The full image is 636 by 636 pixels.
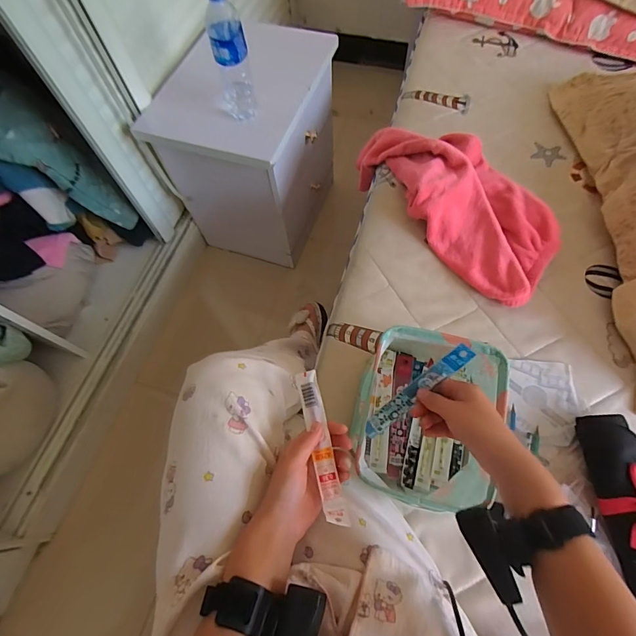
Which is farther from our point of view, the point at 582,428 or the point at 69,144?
the point at 69,144

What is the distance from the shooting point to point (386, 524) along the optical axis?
43.7 centimetres

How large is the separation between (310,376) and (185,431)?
5.86 inches

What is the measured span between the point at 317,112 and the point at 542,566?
0.961 metres

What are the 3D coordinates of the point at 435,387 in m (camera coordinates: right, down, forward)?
(0.135, 0.080, 0.434)

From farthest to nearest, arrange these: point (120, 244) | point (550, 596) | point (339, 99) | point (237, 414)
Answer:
point (339, 99), point (120, 244), point (237, 414), point (550, 596)

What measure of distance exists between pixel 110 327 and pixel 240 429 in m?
0.777

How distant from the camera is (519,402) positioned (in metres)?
0.563

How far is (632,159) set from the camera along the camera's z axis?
660 millimetres

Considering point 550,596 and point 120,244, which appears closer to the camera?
point 550,596

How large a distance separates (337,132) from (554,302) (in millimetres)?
1083

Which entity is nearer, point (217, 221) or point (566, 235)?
point (566, 235)

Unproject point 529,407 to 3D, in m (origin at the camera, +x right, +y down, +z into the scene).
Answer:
(0.314, 0.133, 0.559)

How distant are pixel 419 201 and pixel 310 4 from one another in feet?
4.158

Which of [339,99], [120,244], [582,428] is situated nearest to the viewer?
[582,428]

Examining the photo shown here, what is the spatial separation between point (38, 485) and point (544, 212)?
1.187 m

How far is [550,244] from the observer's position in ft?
2.072

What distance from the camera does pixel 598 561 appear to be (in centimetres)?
28.1

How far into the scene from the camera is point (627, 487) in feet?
1.533

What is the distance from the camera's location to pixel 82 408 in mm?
913

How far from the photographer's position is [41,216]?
3.007 feet

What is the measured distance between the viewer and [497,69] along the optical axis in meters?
0.881

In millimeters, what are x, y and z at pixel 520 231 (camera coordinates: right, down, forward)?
(344, -148, 639)
